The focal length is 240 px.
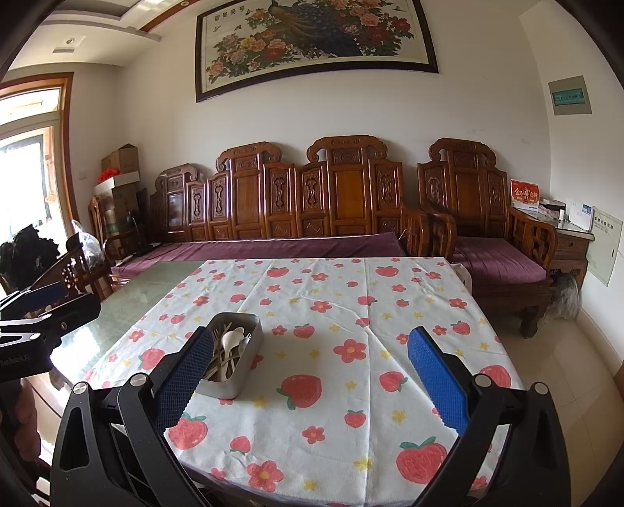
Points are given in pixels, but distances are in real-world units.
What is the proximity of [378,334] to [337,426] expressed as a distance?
243 millimetres

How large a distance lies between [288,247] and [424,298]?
0.926m

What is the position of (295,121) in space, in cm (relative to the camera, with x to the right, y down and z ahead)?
(-9.9, -95.8, 142.2)

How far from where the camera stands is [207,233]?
173.0 centimetres

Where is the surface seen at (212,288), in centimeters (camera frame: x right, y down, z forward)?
(-34.0, 8.7, 78.1)

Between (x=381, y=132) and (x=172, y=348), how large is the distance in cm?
157.5

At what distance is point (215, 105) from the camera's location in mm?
1452

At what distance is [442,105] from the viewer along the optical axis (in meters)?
1.164

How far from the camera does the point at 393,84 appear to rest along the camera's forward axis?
119.0 cm

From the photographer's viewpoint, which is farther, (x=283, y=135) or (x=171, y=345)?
(x=283, y=135)

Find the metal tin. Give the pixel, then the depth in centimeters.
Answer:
(249,351), 45.2 centimeters

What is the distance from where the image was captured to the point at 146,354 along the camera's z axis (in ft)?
1.557

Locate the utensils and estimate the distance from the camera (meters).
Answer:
[229,347], 0.467 meters

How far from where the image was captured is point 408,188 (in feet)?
4.731

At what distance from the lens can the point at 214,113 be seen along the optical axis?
1.478m

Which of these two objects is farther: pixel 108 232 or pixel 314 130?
pixel 108 232

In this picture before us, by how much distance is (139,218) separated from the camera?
5.407 ft

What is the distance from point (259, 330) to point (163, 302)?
440 millimetres

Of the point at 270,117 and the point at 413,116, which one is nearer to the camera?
the point at 413,116
